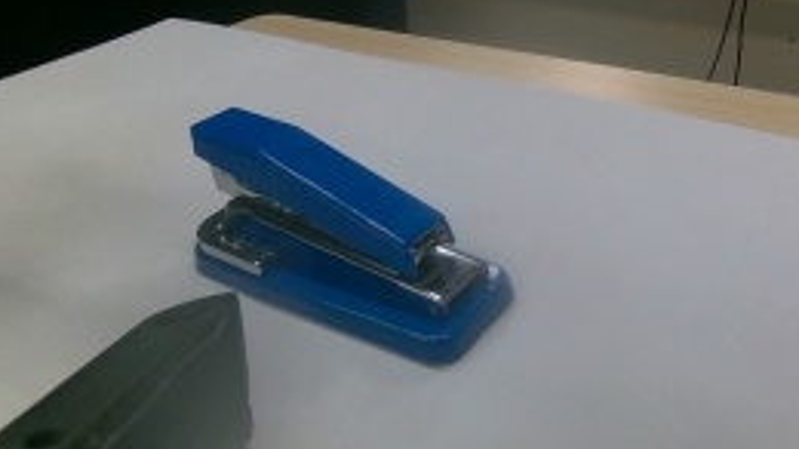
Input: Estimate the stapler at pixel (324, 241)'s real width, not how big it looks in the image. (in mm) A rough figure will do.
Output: approx. 57 mm
